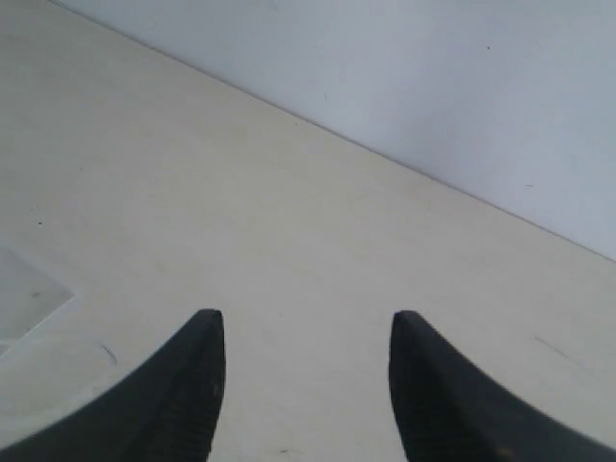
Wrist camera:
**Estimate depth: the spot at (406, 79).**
19.5 inches

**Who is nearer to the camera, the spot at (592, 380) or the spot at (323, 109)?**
the spot at (592, 380)

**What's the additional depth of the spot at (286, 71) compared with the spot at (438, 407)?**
19.6 inches

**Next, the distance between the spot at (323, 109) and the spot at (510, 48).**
9.0 inches

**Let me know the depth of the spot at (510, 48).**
16.6 inches

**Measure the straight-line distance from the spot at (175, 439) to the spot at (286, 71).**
21.4 inches

